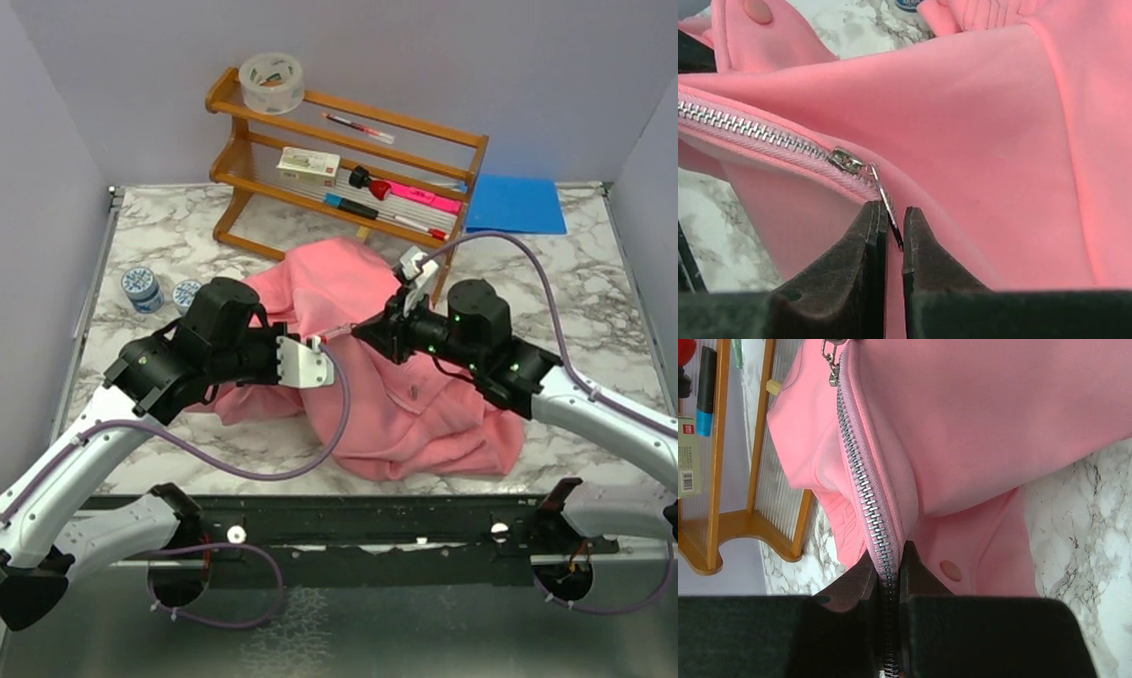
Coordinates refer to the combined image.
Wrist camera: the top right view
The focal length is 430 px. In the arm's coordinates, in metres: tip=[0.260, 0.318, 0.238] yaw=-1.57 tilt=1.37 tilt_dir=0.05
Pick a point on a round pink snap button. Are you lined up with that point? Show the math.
Round pink snap button: at (757, 9)
Spot straight below the gripper: (970, 315)
Error right in the picture ≈ -0.075 m
Error up in the picture ≈ 0.114 m
Picture right, in the arm's axes = (cos(yaw), sin(yaw)) = (cos(-1.57), sin(-1.57)) = (0.001, -1.000)
Picture up, in the arm's axes = (-sin(yaw), cos(yaw)) = (1.000, 0.001)
Move = error right · picture right + error up · picture up = -0.075 · (0.001, -1.000) + 0.114 · (1.000, 0.001) = (0.114, 0.075) m
Goal = tip + move = (0.260, 0.318) + (0.114, 0.075) = (0.374, 0.393) m
Distance to move = √(0.114² + 0.075²) = 0.136 m
Lined up (within 0.02 m)? 0.136 ≥ 0.02, so no
